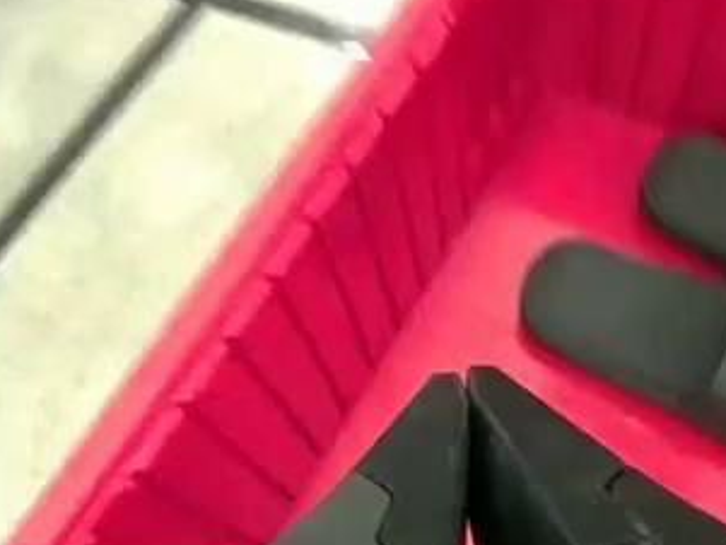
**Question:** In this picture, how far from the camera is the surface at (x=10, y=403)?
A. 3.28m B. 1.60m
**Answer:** B

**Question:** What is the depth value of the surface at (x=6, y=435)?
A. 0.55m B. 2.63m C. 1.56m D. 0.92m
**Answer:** C

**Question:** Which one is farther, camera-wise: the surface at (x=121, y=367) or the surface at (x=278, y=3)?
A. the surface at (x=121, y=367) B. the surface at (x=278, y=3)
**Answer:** B

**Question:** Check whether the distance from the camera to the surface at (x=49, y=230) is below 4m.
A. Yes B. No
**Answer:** A

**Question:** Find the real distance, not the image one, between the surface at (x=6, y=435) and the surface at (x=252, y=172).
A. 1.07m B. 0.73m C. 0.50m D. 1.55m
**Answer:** B

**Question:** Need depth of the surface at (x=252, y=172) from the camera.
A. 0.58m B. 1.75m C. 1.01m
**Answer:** B

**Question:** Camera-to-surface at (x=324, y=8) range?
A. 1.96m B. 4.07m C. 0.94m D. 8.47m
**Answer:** A

